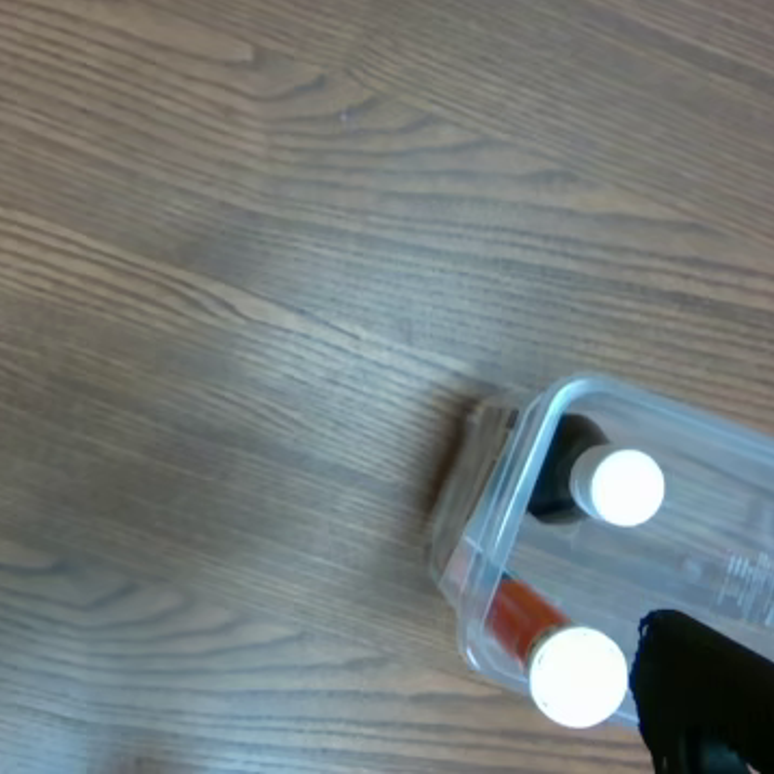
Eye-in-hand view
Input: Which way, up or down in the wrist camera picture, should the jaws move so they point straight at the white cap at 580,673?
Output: In the picture, down.
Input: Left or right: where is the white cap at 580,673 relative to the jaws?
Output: Right, judging by the image.
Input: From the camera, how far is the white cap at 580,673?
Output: About 242 mm from the camera.
